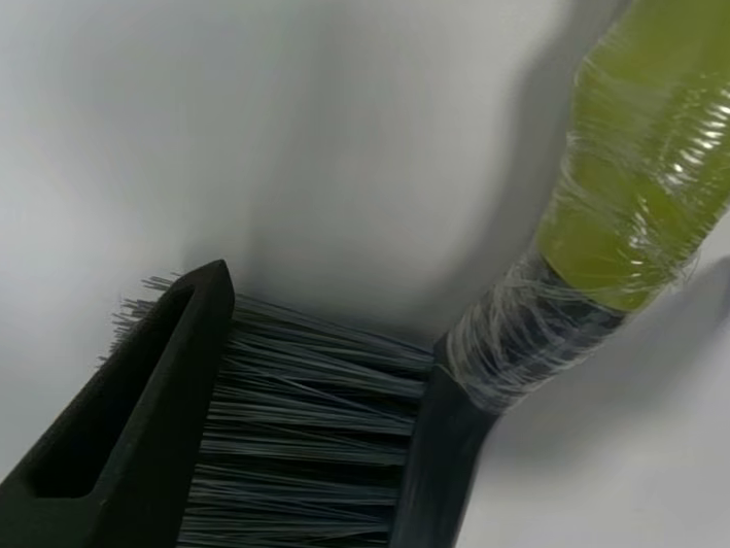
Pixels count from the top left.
how far between the brush at (433, 423) and the point at (535, 198)
I need it in centimetres.
Answer:
Around 4.6 cm, point to point.
The point at (458, 414) is how far from the camera, in centimetres?
Answer:
Its depth is about 11.3 cm.
The point at (40, 277) — depth, in centimetres?
Answer:
16.3 cm, roughly.
What's the camera's distance to the brush at (433, 423), in centimetres?
Answer:
11.4 cm from the camera.
